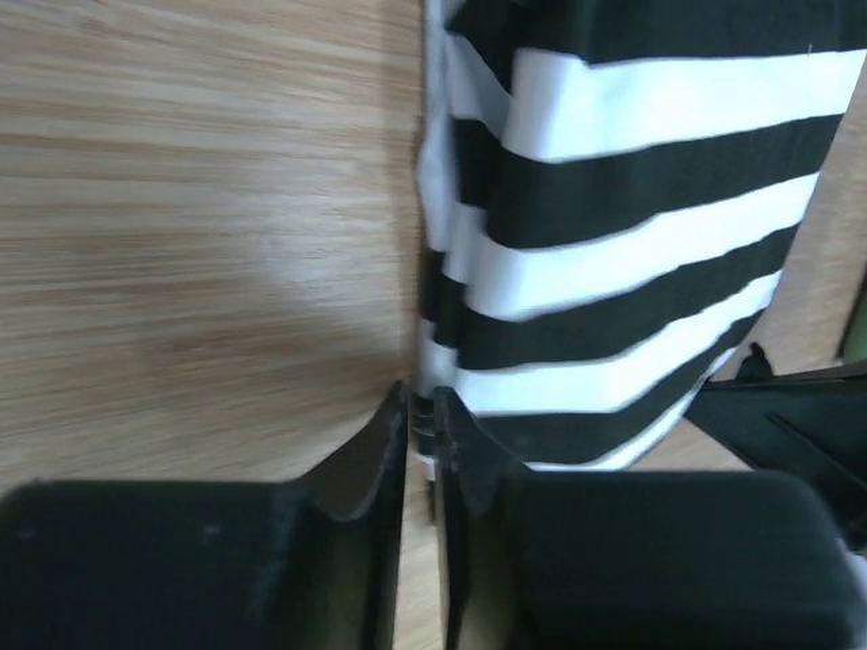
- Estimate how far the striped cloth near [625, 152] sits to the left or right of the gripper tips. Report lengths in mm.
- right 49 millimeters
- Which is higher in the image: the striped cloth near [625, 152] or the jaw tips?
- the striped cloth near [625, 152]
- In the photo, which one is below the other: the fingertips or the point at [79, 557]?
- the point at [79, 557]
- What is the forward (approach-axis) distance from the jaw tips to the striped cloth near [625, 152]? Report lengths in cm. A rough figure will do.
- 3 centimeters
